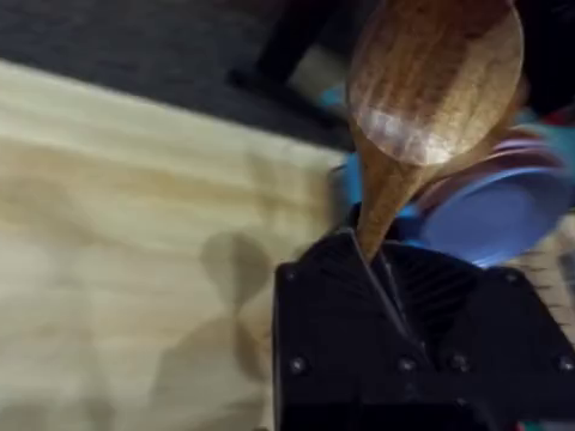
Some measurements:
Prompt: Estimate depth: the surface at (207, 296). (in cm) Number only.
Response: 42.3

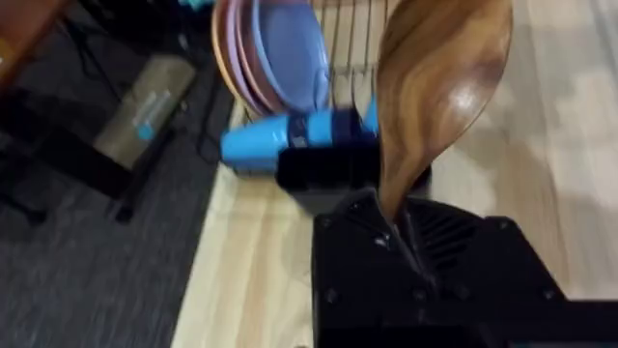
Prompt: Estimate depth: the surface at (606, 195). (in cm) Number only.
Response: 39.1

